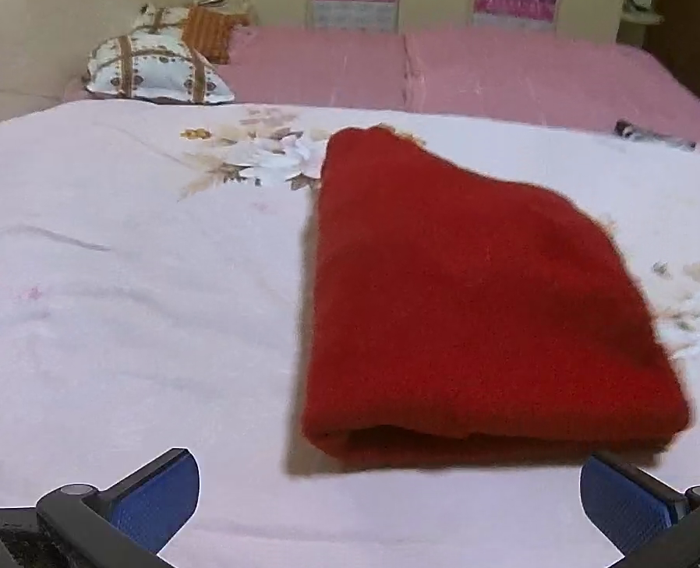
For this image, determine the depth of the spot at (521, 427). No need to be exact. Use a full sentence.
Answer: The estimated depth of the spot at (521, 427) from the camera is 28 cm.
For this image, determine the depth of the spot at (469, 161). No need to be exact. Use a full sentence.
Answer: The estimated depth of the spot at (469, 161) from the camera is 57 cm.
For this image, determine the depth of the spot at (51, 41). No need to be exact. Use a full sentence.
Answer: The estimated depth of the spot at (51, 41) from the camera is 138 cm.
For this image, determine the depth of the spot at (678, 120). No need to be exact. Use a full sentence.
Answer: The estimated depth of the spot at (678, 120) from the camera is 139 cm.
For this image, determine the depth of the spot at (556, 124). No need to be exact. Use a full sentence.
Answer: The estimated depth of the spot at (556, 124) from the camera is 126 cm.
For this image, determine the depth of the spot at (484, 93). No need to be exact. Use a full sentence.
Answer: The estimated depth of the spot at (484, 93) from the camera is 138 cm.
